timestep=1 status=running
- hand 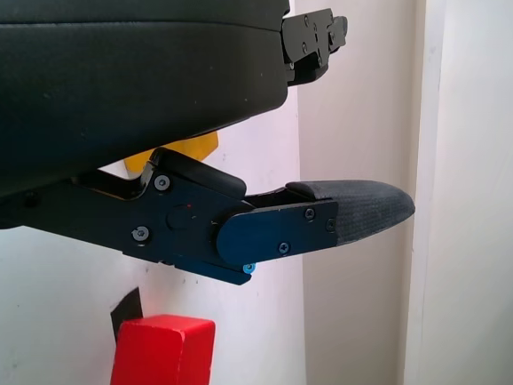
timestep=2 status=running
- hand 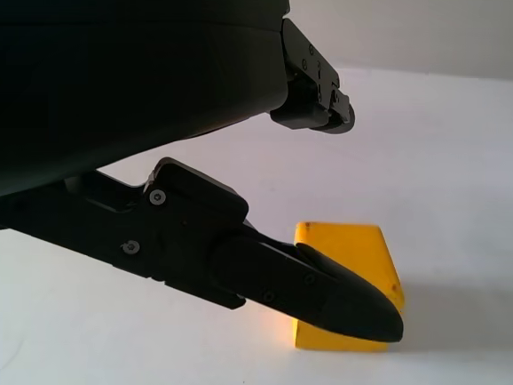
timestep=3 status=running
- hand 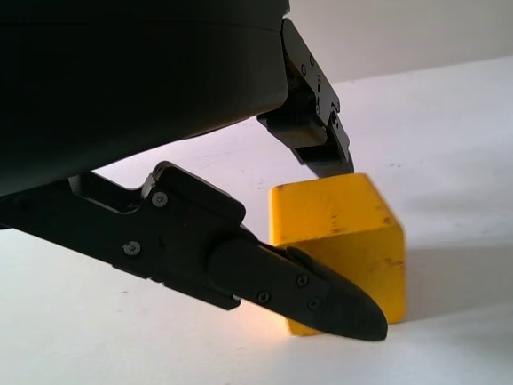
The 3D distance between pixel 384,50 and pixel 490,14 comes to 103 millimeters.
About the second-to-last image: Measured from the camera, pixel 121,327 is 178 millimeters away.
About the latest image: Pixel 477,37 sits 355 millimeters from the camera.
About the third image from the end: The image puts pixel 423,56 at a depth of 389 millimeters.
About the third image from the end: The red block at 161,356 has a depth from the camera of 183 millimeters.
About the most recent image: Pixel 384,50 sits 373 millimeters from the camera.
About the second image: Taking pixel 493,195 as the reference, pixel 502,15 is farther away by 72 millimeters.
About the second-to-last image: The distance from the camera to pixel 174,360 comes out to 167 millimeters.
